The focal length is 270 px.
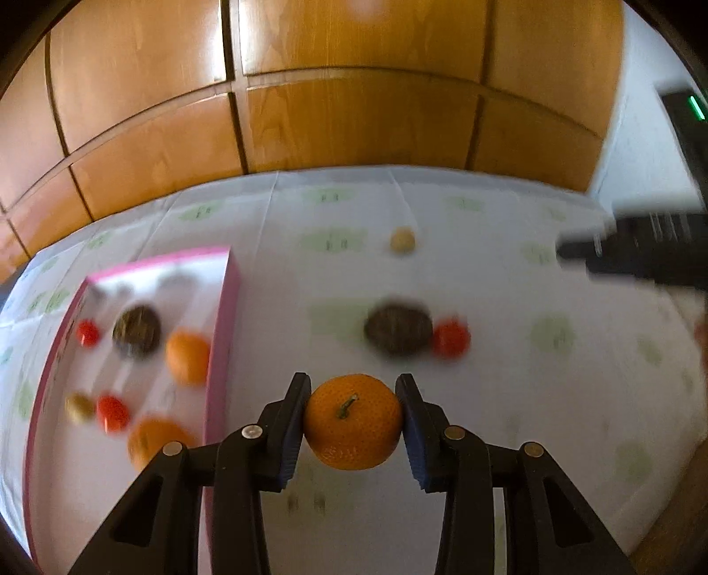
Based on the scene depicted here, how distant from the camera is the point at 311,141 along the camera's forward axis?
35.9 centimetres

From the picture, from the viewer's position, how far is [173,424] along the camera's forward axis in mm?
117

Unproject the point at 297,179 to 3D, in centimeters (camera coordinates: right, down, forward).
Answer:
(-7.6, -18.4, 35.0)

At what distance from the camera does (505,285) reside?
8.97 inches

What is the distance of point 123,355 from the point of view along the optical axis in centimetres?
16.3

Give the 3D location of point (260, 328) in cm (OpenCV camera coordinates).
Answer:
(-6.7, 1.5, 19.3)

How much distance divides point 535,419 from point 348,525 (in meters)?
0.139

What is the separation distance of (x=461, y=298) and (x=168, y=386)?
238 millimetres

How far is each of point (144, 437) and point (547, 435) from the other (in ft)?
0.812

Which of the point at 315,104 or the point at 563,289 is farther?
the point at 315,104

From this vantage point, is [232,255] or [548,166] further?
[548,166]

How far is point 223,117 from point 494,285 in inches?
16.78

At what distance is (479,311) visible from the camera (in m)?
0.208

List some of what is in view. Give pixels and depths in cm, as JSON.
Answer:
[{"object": "dark brown wrinkled round fruit", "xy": [397, 330], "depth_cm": 16.9}, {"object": "small red round fruit", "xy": [450, 339], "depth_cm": 16.9}, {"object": "shallow pink-rimmed cardboard box", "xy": [221, 327], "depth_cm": 16.7}, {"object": "small tan ball-shaped fruit", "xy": [403, 240], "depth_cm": 24.0}, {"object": "short green stem", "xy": [344, 410], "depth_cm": 8.9}]

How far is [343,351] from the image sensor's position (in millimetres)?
183

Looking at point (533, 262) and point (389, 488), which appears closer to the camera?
point (389, 488)

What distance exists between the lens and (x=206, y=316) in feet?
0.630

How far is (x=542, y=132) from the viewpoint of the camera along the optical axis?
0.339 metres
